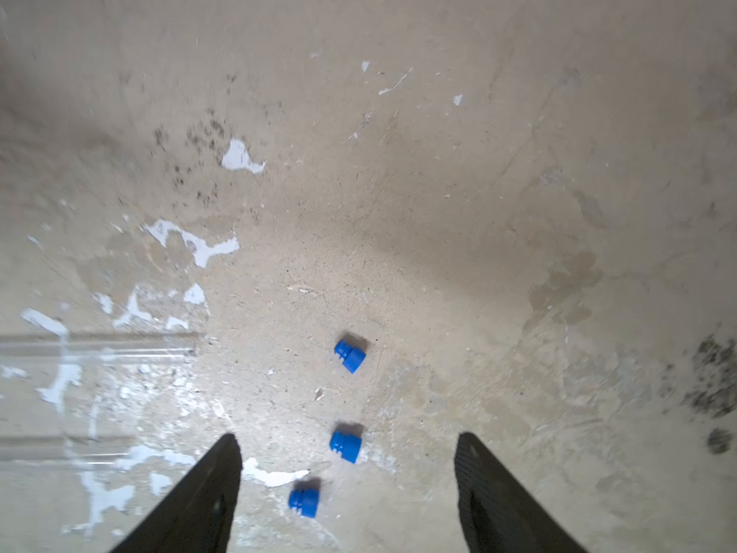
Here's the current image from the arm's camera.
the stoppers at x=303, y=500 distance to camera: 21 centimetres.
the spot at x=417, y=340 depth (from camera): 23 centimetres.
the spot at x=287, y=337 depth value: 22 centimetres.
